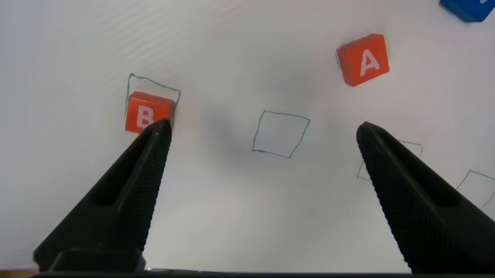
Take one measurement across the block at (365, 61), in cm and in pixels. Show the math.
True span ≈ 3.0 cm
Edges: (357, 40), (371, 78)
Apparent span = √((371 − 357)² + (78 − 40)²) = 40 px
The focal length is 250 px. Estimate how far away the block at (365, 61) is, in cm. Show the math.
Depth = focal length × true span / apparent span = 250 × 3.0 / 40 = 18.8 cm
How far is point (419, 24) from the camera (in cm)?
19.1
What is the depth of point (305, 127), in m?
0.221
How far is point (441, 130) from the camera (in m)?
0.234
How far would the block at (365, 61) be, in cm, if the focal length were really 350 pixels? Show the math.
Depth = focal length × true span / apparent span = 350 × 3.0 / 40 = 26.2 cm
